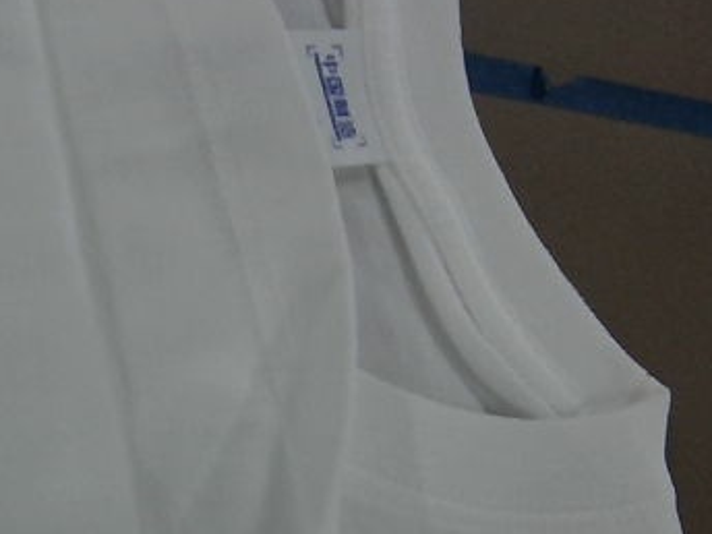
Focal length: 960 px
The distance from the camera to the T-shirt at <137, 479> is 7.0in.
The depth of the small blue-printed neck label at <332, 65> is 8.2in.
Physically, the small blue-printed neck label at <332, 65> is about 1.2in in length.
Straight-line distance, the small blue-printed neck label at <332, 65> to the T-shirt at <137, 479>: 3.9in.
